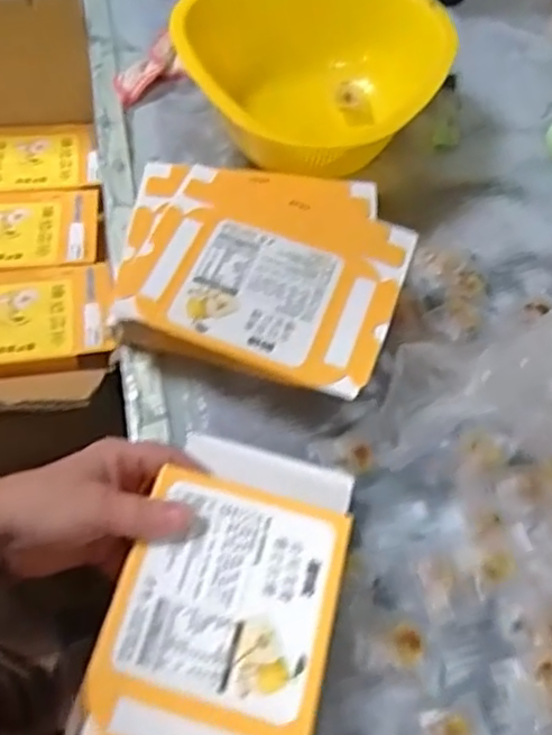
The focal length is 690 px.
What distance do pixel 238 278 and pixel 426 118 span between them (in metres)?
0.29

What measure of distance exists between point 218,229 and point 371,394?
0.15m

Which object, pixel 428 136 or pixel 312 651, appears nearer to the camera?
pixel 312 651

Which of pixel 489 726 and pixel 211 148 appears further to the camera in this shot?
pixel 211 148

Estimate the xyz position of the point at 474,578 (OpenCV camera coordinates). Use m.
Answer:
(0.110, 0.114, 0.404)

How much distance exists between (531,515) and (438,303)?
163 millimetres

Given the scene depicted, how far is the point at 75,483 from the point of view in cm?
36.3

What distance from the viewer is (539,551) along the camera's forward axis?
0.42 meters

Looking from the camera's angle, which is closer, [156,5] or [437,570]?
[437,570]

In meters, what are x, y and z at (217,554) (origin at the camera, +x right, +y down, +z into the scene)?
(-0.030, 0.093, 0.368)

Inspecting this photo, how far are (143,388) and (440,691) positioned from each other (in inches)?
9.75

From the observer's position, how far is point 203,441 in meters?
0.43

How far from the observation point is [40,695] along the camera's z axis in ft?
1.70

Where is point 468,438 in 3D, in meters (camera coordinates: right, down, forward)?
(0.123, 0.042, 0.451)

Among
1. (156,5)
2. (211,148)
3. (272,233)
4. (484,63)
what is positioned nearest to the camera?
(272,233)

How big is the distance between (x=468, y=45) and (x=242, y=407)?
48.0 centimetres

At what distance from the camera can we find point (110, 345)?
609 millimetres

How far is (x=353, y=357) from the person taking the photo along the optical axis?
42.4cm

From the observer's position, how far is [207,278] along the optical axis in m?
0.45

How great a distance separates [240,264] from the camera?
455mm

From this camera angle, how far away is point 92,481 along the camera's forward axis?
14.34 inches

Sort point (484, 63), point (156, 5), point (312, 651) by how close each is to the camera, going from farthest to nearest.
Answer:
point (156, 5), point (484, 63), point (312, 651)

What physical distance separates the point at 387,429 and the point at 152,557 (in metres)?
0.17
